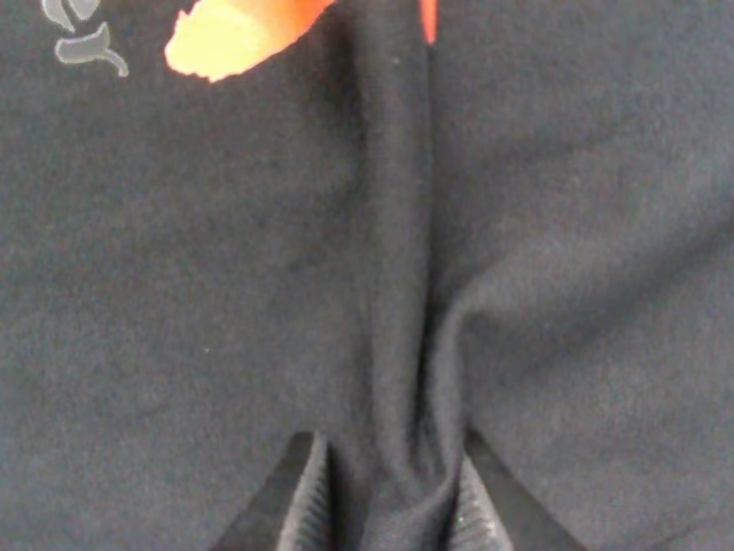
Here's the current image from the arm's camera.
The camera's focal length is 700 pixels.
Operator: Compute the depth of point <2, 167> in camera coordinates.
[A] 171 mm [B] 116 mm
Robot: B
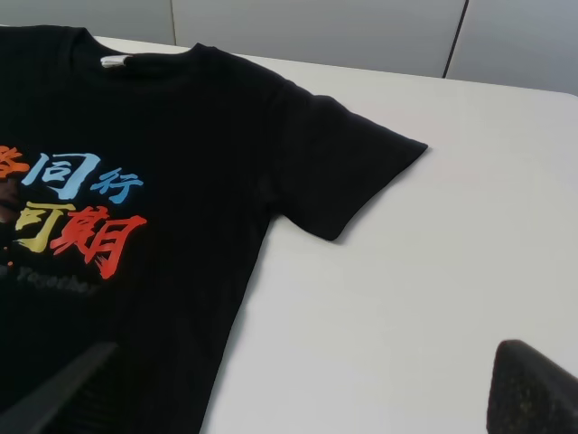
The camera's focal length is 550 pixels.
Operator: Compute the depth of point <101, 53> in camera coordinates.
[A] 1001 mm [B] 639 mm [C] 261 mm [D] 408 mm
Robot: B
